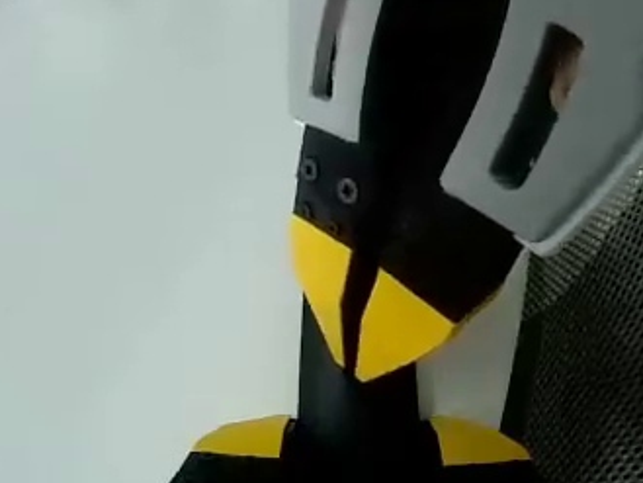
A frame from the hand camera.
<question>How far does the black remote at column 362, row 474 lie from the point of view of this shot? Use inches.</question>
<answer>~3.9 in</answer>
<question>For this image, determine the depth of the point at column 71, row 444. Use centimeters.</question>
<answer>~14.2 cm</answer>
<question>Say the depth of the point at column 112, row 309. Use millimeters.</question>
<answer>~178 mm</answer>
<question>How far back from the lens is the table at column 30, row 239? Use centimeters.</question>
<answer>~20.2 cm</answer>
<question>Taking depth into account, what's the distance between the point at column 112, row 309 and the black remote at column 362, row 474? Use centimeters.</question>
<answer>~13.8 cm</answer>
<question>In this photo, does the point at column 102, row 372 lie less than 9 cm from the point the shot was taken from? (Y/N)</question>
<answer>N</answer>
